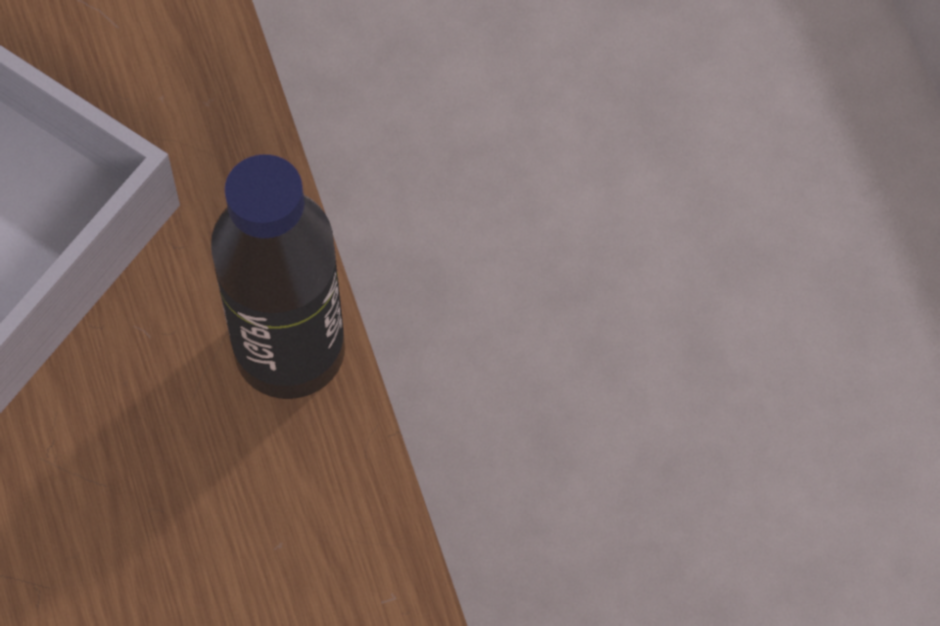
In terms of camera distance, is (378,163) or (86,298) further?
(378,163)

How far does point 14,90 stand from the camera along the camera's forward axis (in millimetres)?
1053

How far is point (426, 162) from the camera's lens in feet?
6.78

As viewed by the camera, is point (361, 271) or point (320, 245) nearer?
point (320, 245)

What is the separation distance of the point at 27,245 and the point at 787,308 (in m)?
1.07

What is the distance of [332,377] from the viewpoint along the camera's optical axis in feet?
3.34

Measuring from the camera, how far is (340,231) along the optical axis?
203.6 cm

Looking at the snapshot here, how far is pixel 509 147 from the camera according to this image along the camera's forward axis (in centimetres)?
207.3

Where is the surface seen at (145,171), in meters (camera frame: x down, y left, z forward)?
(-0.062, 0.142, 1.010)

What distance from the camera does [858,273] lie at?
2021 mm

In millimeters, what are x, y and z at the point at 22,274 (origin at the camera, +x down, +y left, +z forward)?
(-17, 201, 1039)

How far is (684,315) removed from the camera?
2003mm

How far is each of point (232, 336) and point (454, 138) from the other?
1107 mm

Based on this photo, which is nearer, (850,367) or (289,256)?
(289,256)

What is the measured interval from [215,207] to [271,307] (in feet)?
0.46

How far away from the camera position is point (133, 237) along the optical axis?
40.65 inches

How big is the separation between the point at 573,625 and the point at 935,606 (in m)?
0.30
